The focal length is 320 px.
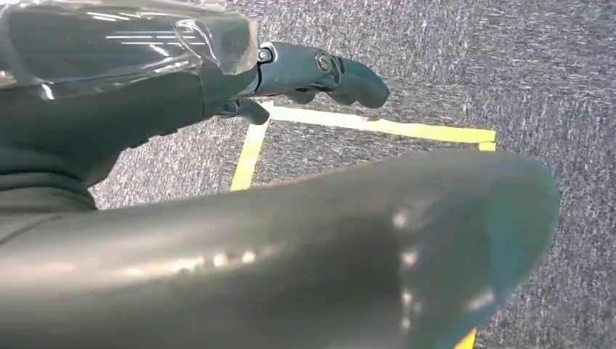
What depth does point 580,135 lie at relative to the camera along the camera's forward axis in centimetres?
48.5

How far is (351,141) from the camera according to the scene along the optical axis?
544mm

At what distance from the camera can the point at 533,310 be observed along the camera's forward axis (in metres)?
0.452

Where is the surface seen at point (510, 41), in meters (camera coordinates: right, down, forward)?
(0.346, -0.230, 0.532)

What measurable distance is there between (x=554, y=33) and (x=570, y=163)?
22.3cm

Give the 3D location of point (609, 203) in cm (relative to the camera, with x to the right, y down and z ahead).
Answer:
(44.6, 4.0, 46.1)

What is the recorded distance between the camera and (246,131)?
1.908 feet

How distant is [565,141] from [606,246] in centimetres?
16.2

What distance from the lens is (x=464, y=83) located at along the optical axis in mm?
531

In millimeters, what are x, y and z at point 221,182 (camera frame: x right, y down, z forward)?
(-153, 10, 569)

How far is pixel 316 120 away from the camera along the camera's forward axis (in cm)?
56.2

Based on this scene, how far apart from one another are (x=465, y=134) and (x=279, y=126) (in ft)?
1.038

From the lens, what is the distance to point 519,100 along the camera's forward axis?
20.08 inches

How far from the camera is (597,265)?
0.449m

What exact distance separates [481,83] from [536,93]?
0.085m

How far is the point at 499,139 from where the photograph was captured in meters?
0.504

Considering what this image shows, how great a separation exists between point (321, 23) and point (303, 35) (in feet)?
0.133

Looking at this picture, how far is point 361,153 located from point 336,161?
0.145ft
